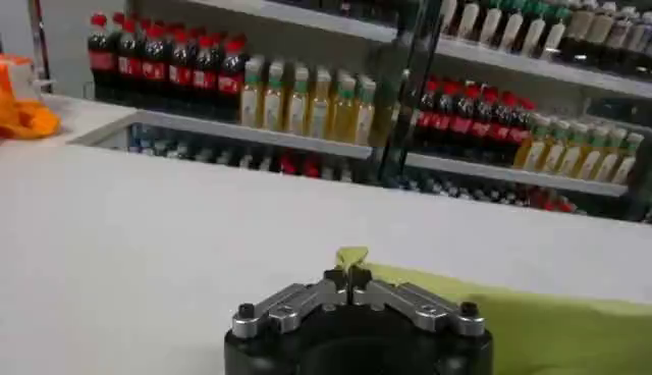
- Checking: how far is pixel 556,200 from my camera right now in centimetres?
= 135.7
- What's the as-the-crow-flies distance from pixel 556,200 to pixel 419,112 in centimetres?
= 80.6
- Of pixel 68,201 and pixel 188,120, is the latter farther from the camera?
= yes
- Give an estimate of the distance between pixel 68,201 and pixel 188,120. Use centimetres.
= 67.1
- what is distance of pixel 419,112 to the camera
Use centimetres.
= 98.6
- From where the camera stands, is pixel 296,75 or pixel 556,226 closer?
= pixel 556,226
- If I'm looking through this camera, how far away is pixel 128,60 in centimetres?
= 94.6
- How distant is pixel 556,226 from pixel 296,75 in centimetres?
= 77.9
